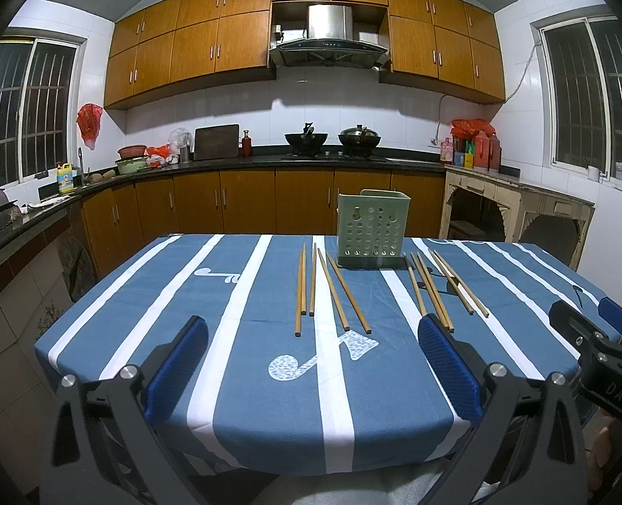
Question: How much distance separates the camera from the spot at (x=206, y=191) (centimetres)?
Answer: 158.2 centimetres

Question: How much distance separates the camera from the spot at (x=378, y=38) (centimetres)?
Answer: 155.6 centimetres

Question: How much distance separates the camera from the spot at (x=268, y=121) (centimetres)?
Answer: 190.2 centimetres

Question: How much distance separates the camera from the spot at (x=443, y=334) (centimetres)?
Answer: 9.8 centimetres

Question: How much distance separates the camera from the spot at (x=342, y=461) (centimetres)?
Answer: 19.2 centimetres

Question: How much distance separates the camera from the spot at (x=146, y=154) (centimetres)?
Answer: 184.5 centimetres

